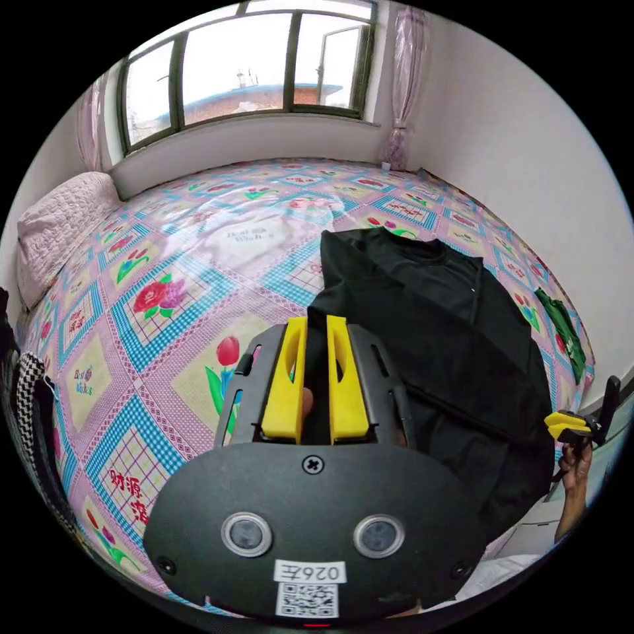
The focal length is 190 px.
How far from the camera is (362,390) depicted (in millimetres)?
77

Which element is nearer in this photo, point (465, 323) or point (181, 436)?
point (181, 436)

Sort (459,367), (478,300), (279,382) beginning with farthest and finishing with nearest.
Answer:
(478,300), (459,367), (279,382)

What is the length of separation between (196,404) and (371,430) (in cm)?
22.3

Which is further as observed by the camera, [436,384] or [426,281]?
[426,281]

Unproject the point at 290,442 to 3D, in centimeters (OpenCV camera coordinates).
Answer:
(-1.1, 4.5, 6.1)

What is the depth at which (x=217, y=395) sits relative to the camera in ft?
0.66

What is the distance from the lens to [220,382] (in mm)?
210

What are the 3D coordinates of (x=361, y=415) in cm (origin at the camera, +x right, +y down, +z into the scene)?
(1.7, 3.6, 6.7)

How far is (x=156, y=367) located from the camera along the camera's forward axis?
0.20 meters

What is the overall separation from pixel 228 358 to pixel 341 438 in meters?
0.21

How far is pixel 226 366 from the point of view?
0.727ft

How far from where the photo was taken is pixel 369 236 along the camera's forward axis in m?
0.40

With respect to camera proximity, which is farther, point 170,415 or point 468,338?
point 468,338

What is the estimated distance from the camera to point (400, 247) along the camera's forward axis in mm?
394

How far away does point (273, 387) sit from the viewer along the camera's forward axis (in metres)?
0.08

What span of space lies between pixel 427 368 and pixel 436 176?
5.645 feet

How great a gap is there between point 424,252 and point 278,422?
1.588 ft

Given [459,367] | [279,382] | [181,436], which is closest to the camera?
[279,382]

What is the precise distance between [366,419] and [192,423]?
22.2 cm

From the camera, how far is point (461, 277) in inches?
14.13

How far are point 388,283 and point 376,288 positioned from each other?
31 mm

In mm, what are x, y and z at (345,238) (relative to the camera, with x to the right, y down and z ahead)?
(57, -188, 386)
